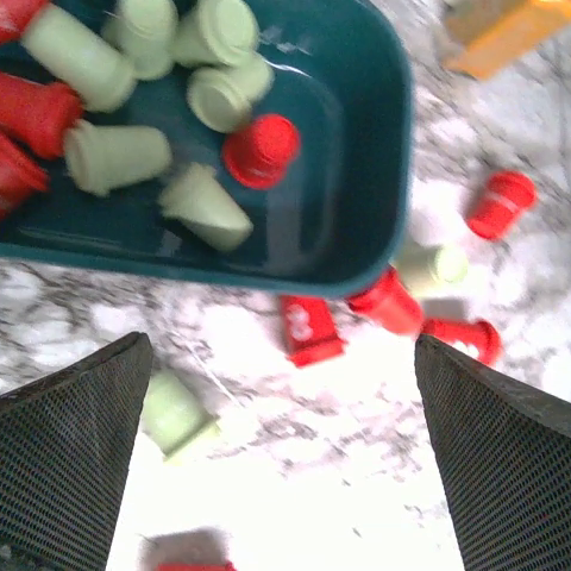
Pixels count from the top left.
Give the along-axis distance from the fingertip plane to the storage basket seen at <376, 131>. 15.9 cm.
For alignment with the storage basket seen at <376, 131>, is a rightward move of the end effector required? Yep.
